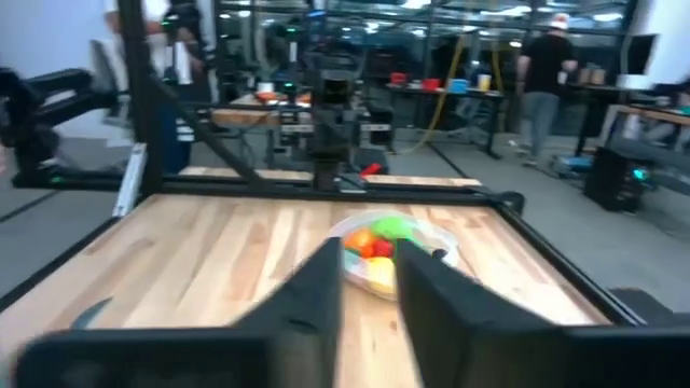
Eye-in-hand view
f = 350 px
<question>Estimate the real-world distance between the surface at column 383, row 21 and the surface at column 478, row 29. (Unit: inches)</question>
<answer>around 45.4 inches</answer>
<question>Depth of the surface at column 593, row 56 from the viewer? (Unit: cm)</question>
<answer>around 396.2 centimetres</answer>
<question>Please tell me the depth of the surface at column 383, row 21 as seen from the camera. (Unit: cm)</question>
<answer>around 421.3 centimetres</answer>
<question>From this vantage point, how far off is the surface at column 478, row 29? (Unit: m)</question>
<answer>around 4.210 metres</answer>
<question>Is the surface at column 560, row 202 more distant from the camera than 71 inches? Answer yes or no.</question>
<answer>yes</answer>
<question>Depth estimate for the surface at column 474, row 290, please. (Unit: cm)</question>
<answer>around 7.2 centimetres</answer>
